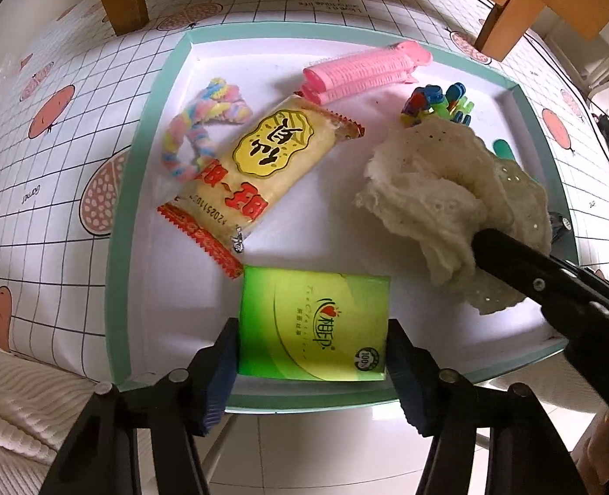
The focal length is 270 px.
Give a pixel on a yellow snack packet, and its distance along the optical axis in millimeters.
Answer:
(264,165), 116 millimeters

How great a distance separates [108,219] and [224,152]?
91mm

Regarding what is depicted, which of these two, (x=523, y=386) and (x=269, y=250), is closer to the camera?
(x=523, y=386)

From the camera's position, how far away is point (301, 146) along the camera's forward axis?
0.119 metres

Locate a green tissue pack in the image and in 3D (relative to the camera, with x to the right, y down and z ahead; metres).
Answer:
[314,326], at (0.004, 0.031, 0.102)

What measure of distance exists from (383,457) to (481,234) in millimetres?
659

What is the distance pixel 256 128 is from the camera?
12.1cm

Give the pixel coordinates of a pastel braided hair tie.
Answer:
[201, 130]

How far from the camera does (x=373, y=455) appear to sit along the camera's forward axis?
48.6 centimetres

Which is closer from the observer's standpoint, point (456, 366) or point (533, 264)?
point (533, 264)

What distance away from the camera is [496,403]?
5.7 centimetres

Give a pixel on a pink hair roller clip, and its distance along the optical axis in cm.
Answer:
(365,71), 13.5 cm

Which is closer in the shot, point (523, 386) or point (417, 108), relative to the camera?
point (523, 386)

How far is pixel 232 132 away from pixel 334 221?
0.272ft

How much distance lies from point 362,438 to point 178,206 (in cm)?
62.4

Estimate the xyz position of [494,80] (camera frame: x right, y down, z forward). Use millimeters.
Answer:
(174, -157, 165)

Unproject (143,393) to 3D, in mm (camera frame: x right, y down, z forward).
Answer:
(-52, 46, 65)

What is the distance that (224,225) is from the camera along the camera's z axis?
0.114 meters

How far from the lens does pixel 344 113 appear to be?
158 mm

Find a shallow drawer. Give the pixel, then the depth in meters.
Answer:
(120,261), 0.109 meters

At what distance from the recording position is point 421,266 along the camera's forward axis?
0.458ft

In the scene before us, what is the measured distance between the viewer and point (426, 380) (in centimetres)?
7.2
